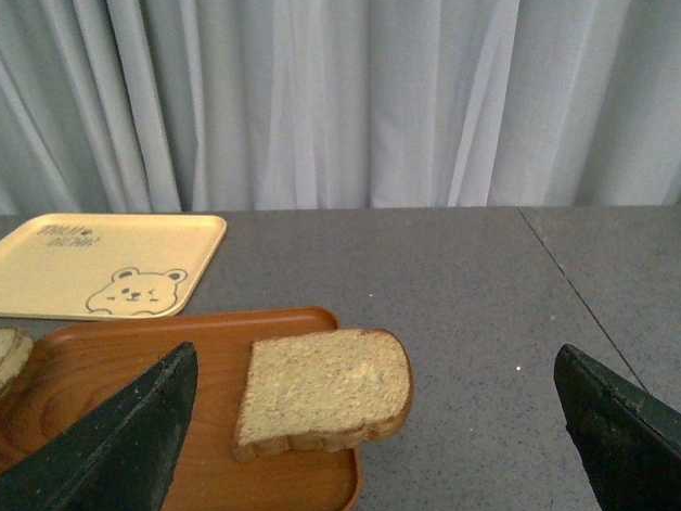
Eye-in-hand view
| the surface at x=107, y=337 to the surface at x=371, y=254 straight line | 32.7 cm |
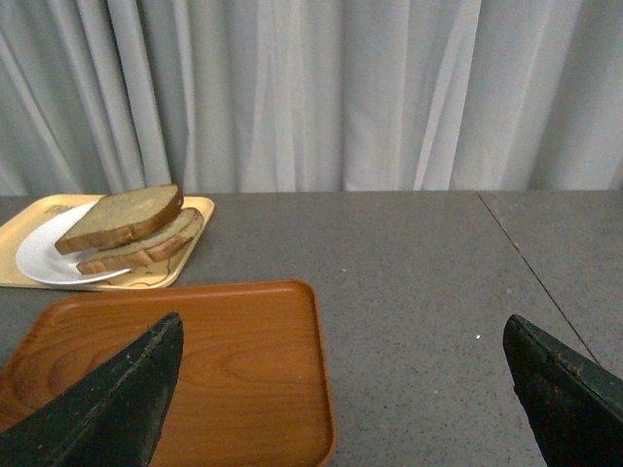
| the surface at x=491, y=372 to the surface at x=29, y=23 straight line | 75.0 cm |
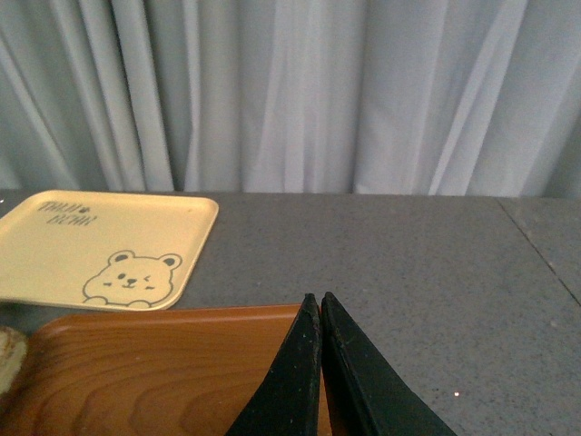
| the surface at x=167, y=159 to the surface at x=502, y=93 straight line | 50.6 cm |
